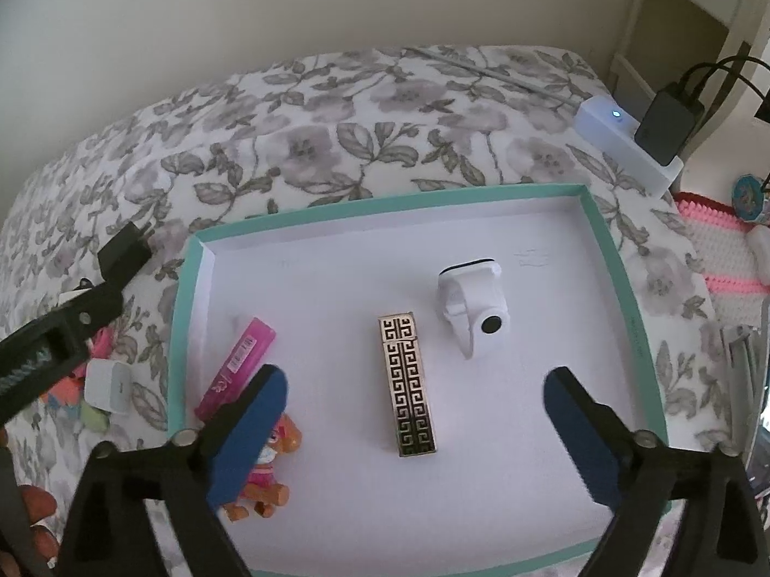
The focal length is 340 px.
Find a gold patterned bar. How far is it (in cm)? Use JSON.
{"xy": [406, 385], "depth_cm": 17.2}
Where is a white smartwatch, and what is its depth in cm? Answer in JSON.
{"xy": [475, 306], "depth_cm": 14.7}
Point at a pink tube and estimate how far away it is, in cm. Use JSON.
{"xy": [237, 368], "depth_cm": 18.2}
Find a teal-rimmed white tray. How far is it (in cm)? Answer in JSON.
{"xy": [188, 281], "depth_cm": 19.9}
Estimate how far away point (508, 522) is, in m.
0.15
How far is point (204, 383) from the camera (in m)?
0.19
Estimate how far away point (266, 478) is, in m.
0.14
